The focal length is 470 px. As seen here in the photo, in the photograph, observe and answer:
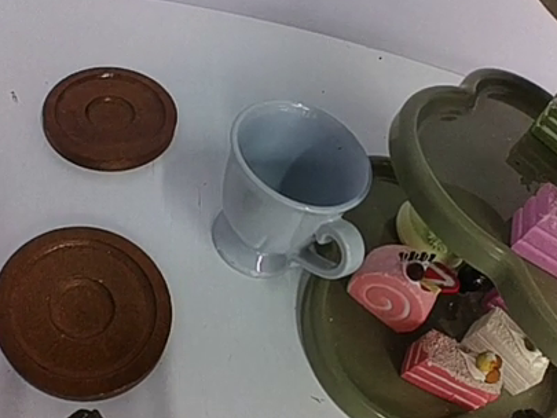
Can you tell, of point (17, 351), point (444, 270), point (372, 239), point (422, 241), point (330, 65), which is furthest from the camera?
point (330, 65)

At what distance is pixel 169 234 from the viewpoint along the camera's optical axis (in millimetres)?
317

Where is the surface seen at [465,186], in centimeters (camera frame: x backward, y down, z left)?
(-24.3, -1.2, -10.3)

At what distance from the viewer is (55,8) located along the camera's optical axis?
1.387 feet

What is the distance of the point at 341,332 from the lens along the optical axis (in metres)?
0.305

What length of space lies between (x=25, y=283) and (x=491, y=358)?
0.302m

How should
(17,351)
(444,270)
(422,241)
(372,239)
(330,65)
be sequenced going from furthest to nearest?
(330,65)
(372,239)
(422,241)
(444,270)
(17,351)

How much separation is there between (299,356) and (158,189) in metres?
0.156

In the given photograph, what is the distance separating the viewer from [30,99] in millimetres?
345

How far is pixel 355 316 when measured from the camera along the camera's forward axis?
31.5 centimetres

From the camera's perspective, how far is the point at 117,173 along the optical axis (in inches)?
13.09

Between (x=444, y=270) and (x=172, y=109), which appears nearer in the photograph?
(x=444, y=270)

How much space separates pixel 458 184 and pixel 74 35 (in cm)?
37.7

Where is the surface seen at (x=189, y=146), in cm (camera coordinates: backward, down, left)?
(-37.2, -5.0, 7.3)

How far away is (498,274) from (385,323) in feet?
0.410

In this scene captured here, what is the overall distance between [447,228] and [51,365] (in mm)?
222

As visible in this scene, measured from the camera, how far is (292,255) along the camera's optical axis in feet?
0.964

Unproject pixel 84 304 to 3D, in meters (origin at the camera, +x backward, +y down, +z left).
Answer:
(-0.259, 0.057, 0.116)

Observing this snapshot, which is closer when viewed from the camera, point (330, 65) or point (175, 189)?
point (175, 189)

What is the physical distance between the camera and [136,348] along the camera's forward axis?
0.834ft

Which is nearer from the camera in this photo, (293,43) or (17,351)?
(17,351)

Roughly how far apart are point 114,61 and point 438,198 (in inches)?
12.84

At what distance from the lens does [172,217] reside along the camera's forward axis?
0.326m
